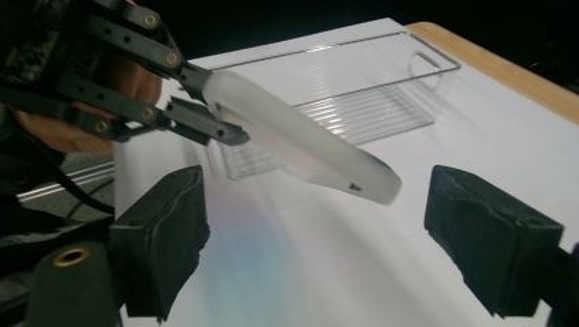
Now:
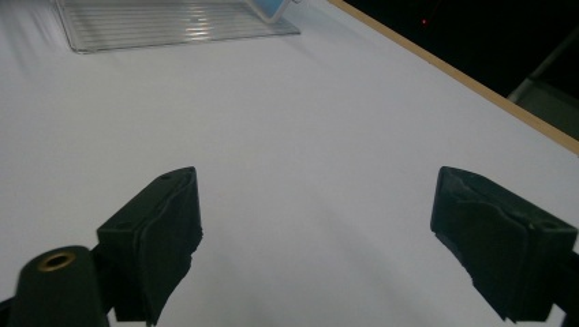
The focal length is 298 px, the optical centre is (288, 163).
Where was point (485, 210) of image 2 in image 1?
on the gripper
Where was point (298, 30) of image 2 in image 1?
[430, 119]
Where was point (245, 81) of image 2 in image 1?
[374, 203]
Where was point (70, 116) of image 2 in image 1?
[228, 257]
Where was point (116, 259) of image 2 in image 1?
on the gripper
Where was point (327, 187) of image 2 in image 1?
out of view
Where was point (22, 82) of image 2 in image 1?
hidden
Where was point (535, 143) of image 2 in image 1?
out of view
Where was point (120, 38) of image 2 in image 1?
[263, 158]
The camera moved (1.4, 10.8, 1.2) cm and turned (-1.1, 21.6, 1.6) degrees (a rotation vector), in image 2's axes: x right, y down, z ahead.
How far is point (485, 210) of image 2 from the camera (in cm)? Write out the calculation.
Match in image 1: it moves with the camera, so can't triangulate
Estimated depth: about 7.3 cm
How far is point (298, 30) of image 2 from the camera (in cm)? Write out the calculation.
Match in image 1: (430, 119)
Lens distortion: small
With the camera's turn undone = (430, 119) rotated by (1.1, -21.6, -1.6) degrees = (307, 115)
Parallax in y = 115 - 30 = 85 px
Pixels from centre = 115 - 163 = -48 px
Depth = (focal length * move down - pixels from centre * move ahead) / parallax = (298 * 10.8 - (-48) * 1.2) / 85 = (3218.4 - (-57.6)) / 85 = 3276 / 85 = 38.5 cm
